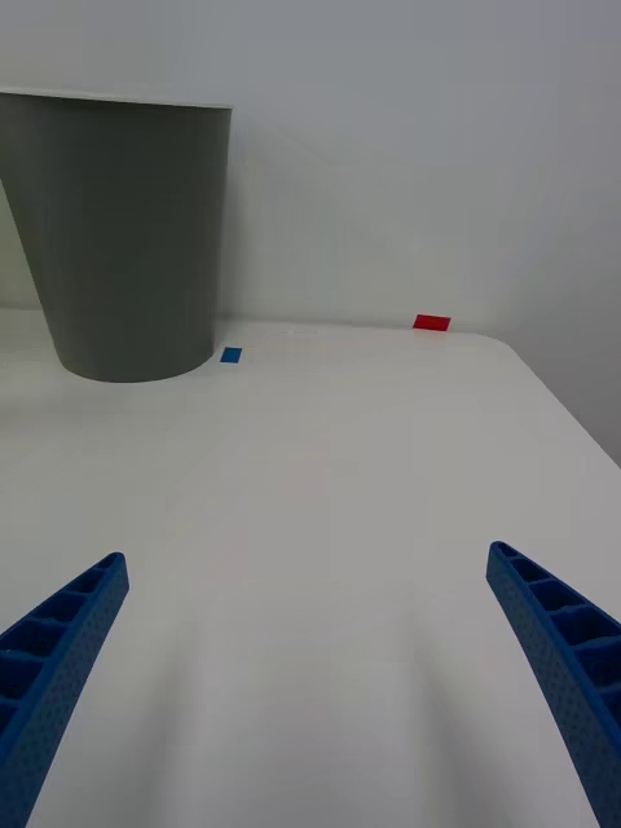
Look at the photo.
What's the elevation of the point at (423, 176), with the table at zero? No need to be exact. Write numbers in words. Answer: Eighteen centimetres
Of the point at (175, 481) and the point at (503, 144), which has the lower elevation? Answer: The point at (175, 481)
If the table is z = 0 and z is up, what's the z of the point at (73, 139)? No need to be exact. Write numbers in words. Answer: Twenty centimetres
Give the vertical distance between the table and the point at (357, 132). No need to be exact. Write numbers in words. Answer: Twenty-one centimetres
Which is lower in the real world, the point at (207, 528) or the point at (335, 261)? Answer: The point at (207, 528)
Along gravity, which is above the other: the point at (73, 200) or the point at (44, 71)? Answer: The point at (44, 71)
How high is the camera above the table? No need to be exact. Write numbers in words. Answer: Twenty-three centimetres
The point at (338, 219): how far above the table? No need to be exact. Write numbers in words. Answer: Thirteen centimetres
